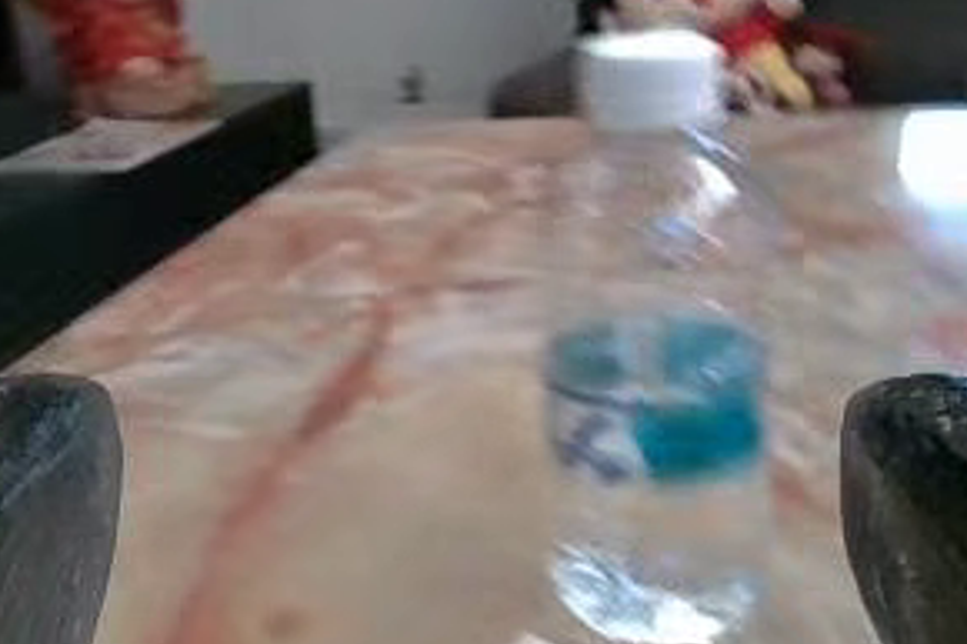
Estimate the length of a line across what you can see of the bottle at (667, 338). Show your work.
Real size ~ 4.5 cm
Edge pixels: (552, 336), (762, 340)
Size in the image = sqrt((762 - 552)**2 + (340 - 336)**2) = 210 px
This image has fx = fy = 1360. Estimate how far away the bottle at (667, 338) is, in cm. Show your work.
Distance = focal length * real size / size in the image = 1360 * 4.5 / 210 = 29.1 cm
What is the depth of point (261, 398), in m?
0.474
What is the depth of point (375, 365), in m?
0.497
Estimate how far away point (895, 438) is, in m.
0.093
